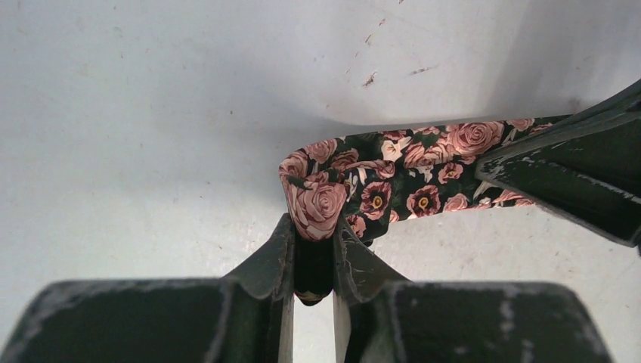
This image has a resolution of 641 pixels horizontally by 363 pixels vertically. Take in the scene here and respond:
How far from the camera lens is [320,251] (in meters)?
0.117

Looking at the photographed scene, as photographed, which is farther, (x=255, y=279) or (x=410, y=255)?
(x=410, y=255)

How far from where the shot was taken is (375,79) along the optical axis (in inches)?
6.92

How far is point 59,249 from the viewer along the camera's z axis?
0.154m

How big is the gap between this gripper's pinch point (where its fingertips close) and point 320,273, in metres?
0.034

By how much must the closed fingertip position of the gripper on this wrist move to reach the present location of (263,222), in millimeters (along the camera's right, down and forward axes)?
(-30, 5, 30)

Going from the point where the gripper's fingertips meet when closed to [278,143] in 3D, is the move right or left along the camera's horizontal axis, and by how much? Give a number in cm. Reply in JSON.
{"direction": "left", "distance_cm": 2.1}

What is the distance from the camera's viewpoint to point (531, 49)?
0.650 feet

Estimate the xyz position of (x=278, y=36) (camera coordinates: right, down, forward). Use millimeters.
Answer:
(-21, -70, 157)

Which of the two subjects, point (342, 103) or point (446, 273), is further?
point (446, 273)

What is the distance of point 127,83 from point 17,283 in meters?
0.109

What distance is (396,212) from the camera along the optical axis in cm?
19.0

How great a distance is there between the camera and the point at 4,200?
14.3 centimetres

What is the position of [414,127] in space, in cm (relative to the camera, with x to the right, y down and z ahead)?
(5.4, -3.2, 19.0)

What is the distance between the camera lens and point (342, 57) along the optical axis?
16.8 centimetres

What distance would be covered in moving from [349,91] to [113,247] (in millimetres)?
144

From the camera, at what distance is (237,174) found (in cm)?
16.8

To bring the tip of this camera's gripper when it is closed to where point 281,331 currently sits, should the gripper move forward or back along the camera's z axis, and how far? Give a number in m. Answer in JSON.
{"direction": "back", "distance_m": 0.089}

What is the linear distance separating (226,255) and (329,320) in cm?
8.1

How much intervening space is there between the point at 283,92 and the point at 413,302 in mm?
146

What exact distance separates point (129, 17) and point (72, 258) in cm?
11.6

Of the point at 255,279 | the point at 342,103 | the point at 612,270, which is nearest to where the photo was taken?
the point at 255,279

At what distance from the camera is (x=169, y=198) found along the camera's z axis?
0.162 meters

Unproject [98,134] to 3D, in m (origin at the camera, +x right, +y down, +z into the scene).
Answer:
(-0.102, -0.021, 0.146)

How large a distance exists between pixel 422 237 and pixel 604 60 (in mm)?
170

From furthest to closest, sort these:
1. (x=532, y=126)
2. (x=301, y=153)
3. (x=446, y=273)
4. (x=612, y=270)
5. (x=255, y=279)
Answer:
1. (x=612, y=270)
2. (x=446, y=273)
3. (x=532, y=126)
4. (x=301, y=153)
5. (x=255, y=279)

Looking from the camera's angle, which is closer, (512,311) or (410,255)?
(512,311)
